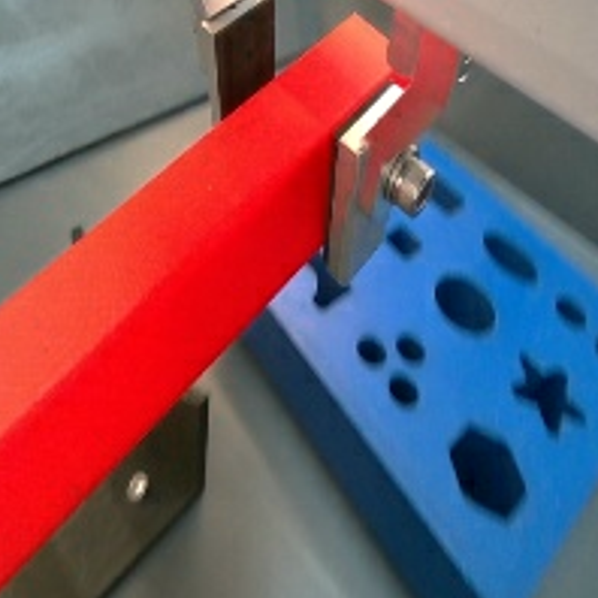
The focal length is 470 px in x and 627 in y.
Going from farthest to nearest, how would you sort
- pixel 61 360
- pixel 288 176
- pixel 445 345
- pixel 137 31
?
1. pixel 137 31
2. pixel 445 345
3. pixel 288 176
4. pixel 61 360

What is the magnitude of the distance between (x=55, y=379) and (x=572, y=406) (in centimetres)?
30.6

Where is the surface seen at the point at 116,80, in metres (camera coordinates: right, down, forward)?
(-0.177, -0.160, 0.443)

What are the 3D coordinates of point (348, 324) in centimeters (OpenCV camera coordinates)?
(3.1, 1.2, 30.3)

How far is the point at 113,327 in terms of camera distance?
0.102 meters

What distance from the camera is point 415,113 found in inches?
5.00

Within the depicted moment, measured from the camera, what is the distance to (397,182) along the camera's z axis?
12.7 centimetres

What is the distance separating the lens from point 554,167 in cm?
49.1

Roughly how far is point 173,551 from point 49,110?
313 millimetres

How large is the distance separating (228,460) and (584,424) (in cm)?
21.9

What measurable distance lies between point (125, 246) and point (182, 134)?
38.4cm

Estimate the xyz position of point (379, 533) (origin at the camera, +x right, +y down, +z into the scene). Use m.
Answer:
(0.046, 0.102, 0.278)

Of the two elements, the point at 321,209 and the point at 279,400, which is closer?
the point at 321,209

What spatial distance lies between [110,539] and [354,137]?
0.215 metres

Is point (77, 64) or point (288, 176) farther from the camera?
point (77, 64)

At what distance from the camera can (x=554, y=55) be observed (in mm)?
64

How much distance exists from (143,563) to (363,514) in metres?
0.128

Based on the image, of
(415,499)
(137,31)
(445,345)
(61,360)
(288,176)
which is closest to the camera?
(61,360)

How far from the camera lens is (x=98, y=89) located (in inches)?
17.00

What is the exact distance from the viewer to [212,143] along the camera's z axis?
12.4 cm

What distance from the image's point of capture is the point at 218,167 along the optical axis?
12.1cm

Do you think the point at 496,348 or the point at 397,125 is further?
the point at 496,348

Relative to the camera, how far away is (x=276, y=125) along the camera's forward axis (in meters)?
0.129
